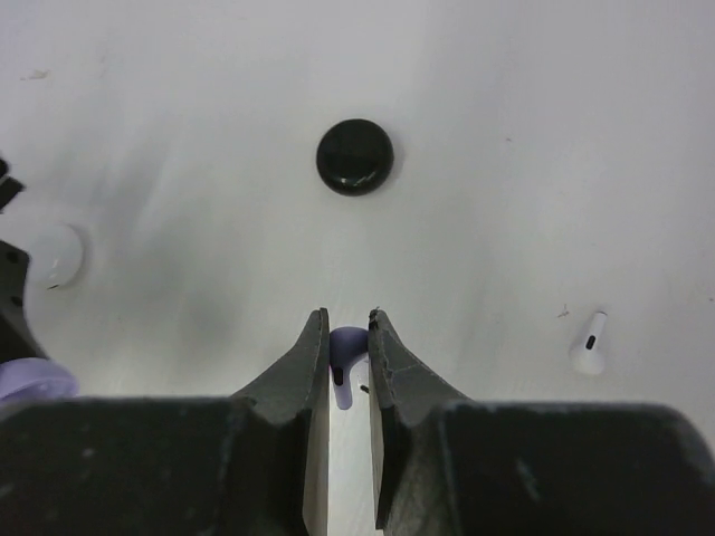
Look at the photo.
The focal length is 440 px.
Please determine how far apart the spot at pixel (143, 453) and the spot at pixel (130, 340) are. Use cm. Number only. -> 30.6
What's the camera's distance to the spot at pixel (143, 453), in cm? Number only. -> 3.1
Check whether the distance from the camera to the spot at pixel (126, 245) is below 20 cm. Return a boolean. -> false
Camera-to-spot at pixel (155, 432) range, in cm? Number only. -> 3.2
How far is the spot at pixel (298, 82) from me, looking through this camera, in cm? Number only. -> 30.5
